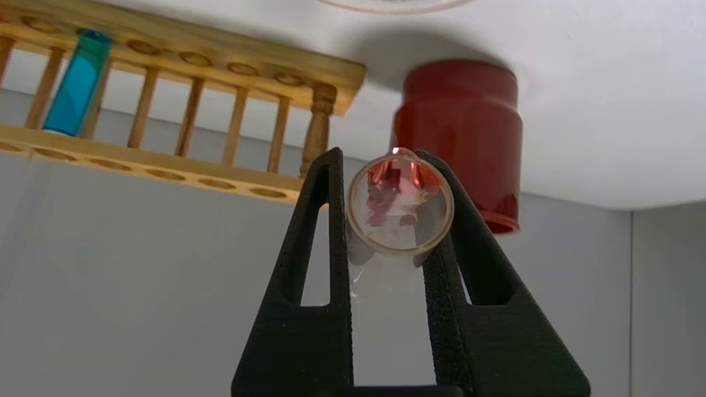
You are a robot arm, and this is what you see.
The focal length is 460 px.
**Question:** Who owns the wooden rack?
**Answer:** Can't tell from the photo

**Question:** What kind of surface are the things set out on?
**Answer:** They are on a plain, pale surface.

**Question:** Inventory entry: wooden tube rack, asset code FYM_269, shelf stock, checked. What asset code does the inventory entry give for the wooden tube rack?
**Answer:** FYM_269

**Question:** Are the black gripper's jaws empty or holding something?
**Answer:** Holding something

**Question:** Report the depth value at the point at (302, 14).
**Answer:** 23.0 cm.

